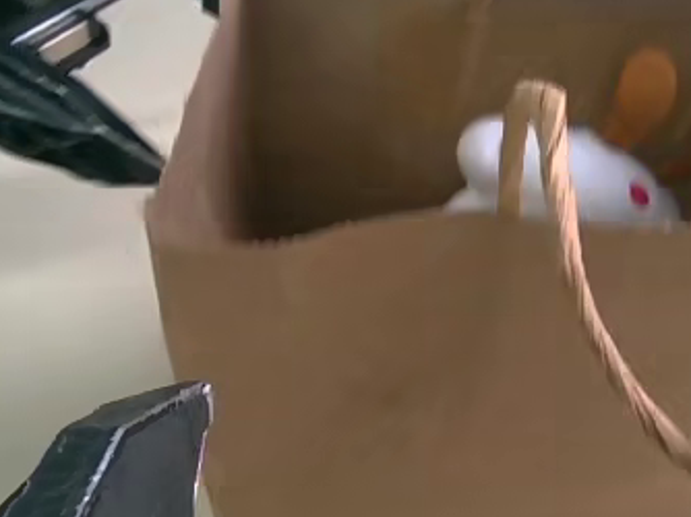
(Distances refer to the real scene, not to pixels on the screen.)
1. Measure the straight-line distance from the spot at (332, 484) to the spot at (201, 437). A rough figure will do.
12 cm
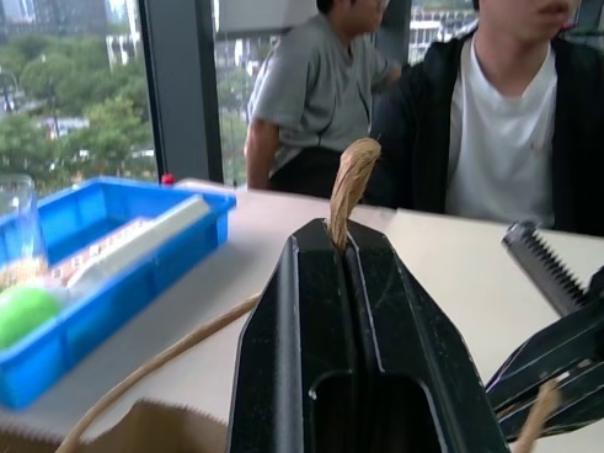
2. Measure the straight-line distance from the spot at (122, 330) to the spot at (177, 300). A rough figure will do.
7 cm
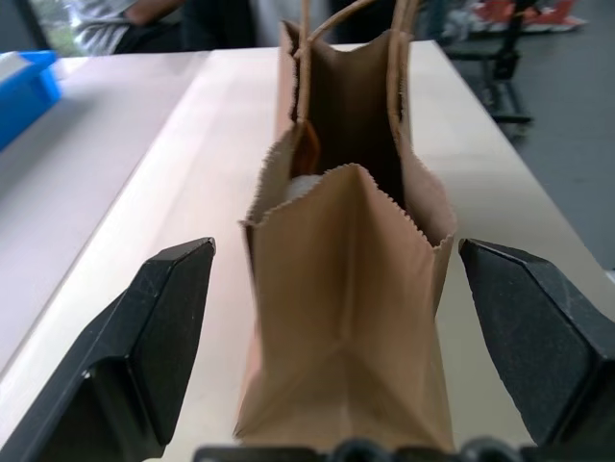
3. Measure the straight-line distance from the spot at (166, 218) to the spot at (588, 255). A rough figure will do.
31 cm
